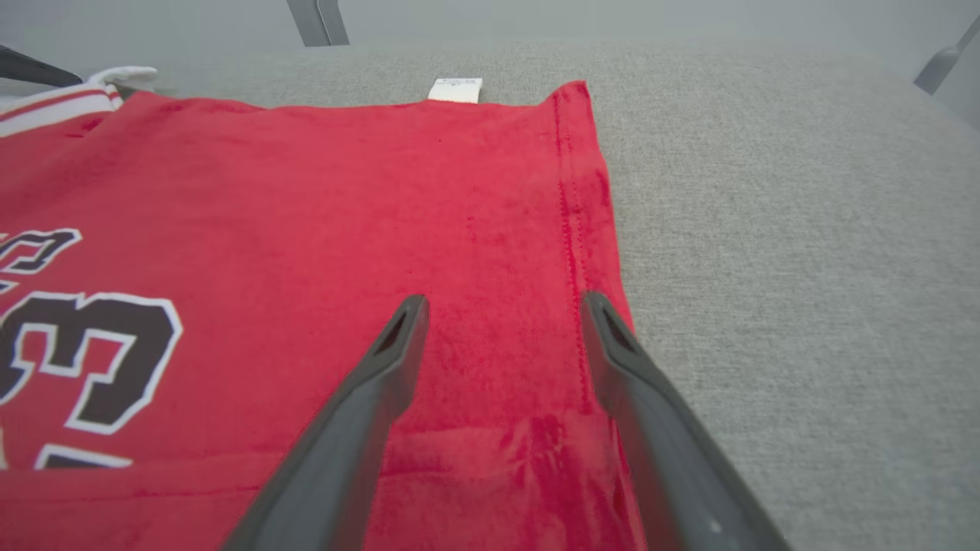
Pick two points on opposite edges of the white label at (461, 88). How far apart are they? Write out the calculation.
True size ≈ 2.6 cm
Edge pixels: (432, 87), (480, 90)
Apparent size = √((480 - 432)² + (90 - 87)²) = 48 px
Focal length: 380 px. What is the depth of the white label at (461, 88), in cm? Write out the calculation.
Depth = focal length × true size / apparent size = 380 × 2.6 / 48 = 20.6 cm
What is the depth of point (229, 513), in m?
0.092
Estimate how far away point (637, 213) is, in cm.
15.3
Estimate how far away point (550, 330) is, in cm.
11.9
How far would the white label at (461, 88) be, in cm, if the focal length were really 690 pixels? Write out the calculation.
Depth = focal length × true size / apparent size = 690 × 2.6 / 48 = 37.4 cm
